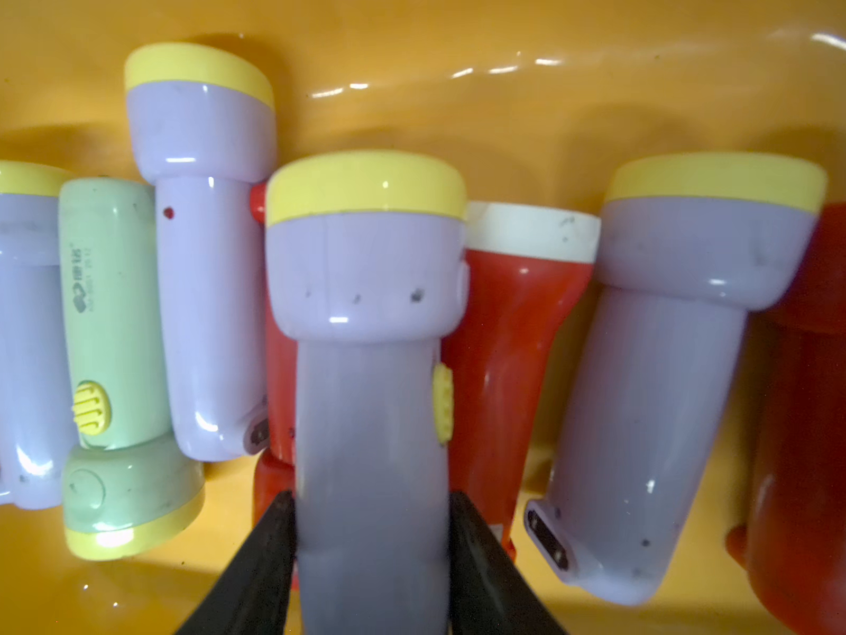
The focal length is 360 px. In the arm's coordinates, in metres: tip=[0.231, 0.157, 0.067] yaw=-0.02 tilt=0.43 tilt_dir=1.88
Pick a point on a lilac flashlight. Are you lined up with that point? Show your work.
Lilac flashlight: pixel (365, 263)
Where the gripper would land: (372, 518)
Error right in the picture ≈ 0.001 m
Error up in the picture ≈ 0.062 m
Picture right, in the arm's axes = (cos(yaw), sin(yaw)) = (cos(-0.02), sin(-0.02)) = (1.000, -0.020)
Picture up, in the arm's axes = (-sin(yaw), cos(yaw)) = (0.020, 1.000)
Move = error right × picture right + error up × picture up = 0.001 × (1.000, -0.020) + 0.062 × (0.020, 1.000) = (0.002, 0.062) m
New position = tip + move = (0.231, 0.157) + (0.002, 0.062) = (0.233, 0.219) m
Length of the move = √(0.002² + 0.062²) = 0.062 m
Lined up (within 0.02 m)? 0.062 ≥ 0.02, so no
